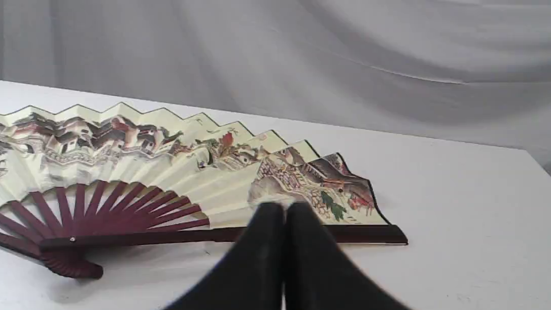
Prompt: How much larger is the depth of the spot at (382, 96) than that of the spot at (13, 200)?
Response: 0.96 m

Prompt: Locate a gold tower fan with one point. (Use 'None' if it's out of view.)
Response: None

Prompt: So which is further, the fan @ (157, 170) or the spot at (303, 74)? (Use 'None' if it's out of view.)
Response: The spot at (303, 74)

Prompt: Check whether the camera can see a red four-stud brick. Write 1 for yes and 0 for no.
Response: 0

